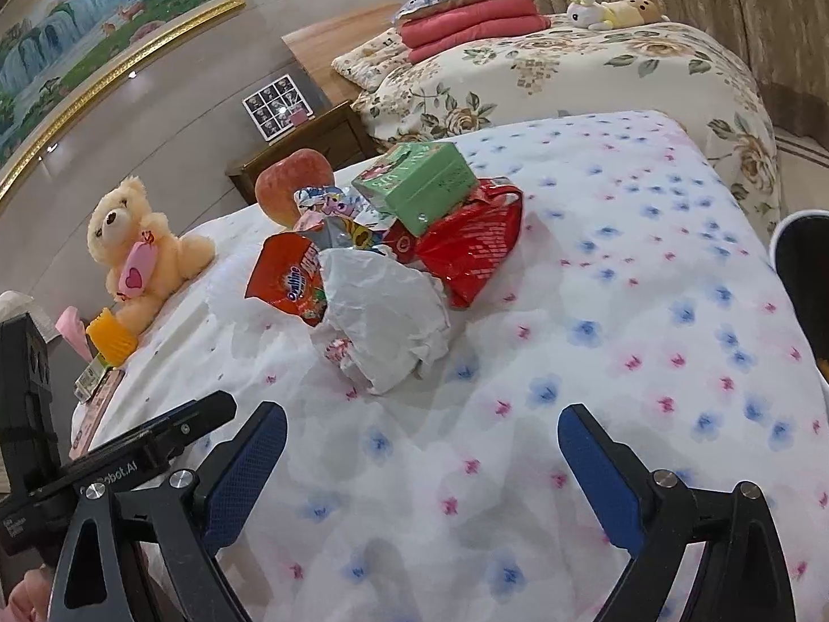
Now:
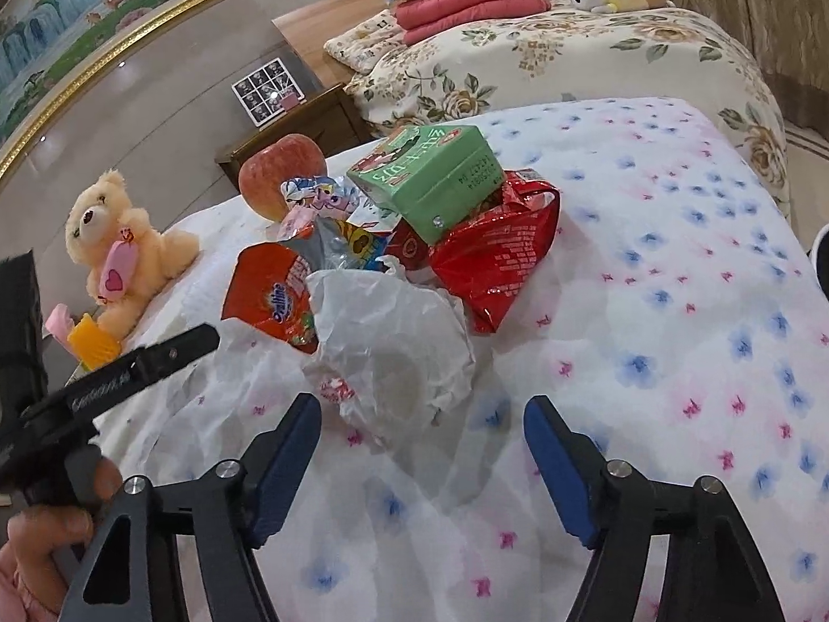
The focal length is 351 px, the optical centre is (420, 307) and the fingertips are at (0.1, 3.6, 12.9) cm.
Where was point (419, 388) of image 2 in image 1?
[402, 338]
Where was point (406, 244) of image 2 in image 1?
[400, 241]
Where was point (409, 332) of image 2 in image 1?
[394, 294]
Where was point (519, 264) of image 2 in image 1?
[490, 254]
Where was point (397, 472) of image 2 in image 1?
[384, 414]
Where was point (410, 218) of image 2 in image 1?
[402, 216]
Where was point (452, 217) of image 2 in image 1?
[434, 214]
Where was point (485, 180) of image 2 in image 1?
[461, 185]
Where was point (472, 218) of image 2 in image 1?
[449, 214]
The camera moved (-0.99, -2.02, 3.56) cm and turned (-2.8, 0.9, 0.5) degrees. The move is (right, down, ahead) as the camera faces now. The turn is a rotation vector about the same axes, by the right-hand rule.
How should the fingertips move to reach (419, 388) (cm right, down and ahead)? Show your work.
In image 1: (402, 338)
Lens distortion: small
With the camera's turn undone = (402, 338) rotated by (2.8, -0.9, -0.5) degrees = (397, 321)
Parallax in y = 321 - 388 = -67 px
Pixels from centre = 321 - 307 = 14 px
Depth = (focal length * move down - pixels from centre * move ahead) / parallax = (351 * (-2.02) - 14 * 3.56) / (-67) = (-709.02 - 49.84) / (-67) = -758.86 / (-67) = 11.3 cm
Right of the camera = (x - centre x) * depth / focal length = (419 - 420) * 11.3 / 351 = 0.0 cm
Down from the camera = (y - centre y) * depth / focal length = (388 - 307) * 11.3 / 351 = 2.6 cm
Offset = (right, down, depth) - fingertips = (0.0, 2.6, 11.3) - (0.1, 3.6, 12.9) = (-0.1, -1.0, -1.6) cm
Between the fingers? maybe
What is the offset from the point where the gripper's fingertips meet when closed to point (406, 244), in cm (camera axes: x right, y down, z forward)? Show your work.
In image 1: (400, 241)
Lens distortion: small
With the camera's turn undone = (400, 241) rotated by (2.8, -0.9, -0.5) degrees = (394, 223)
Parallax in y = 223 - 244 = -21 px
Pixels from centre = 223 - 307 = -84 px
Depth = (focal length * move down - pixels from centre * move ahead) / parallax = (351 * (-2.02) - (-84) * 3.56) / (-21) = (-709.02 - (-299.04)) / (-21) = -409.98 / (-21) = 19.5 cm
Right of the camera = (x - centre x) * depth / focal length = (406 - 420) * 19.5 / 351 = -0.8 cm
Down from the camera = (y - centre y) * depth / focal length = (244 - 307) * 19.5 / 351 = -3.5 cm
Offset = (right, down, depth) - fingertips = (-0.8, -3.5, 19.5) - (0.1, 3.6, 12.9) = (-0.9, -7.1, 6.6) cm
Between the fingers? no
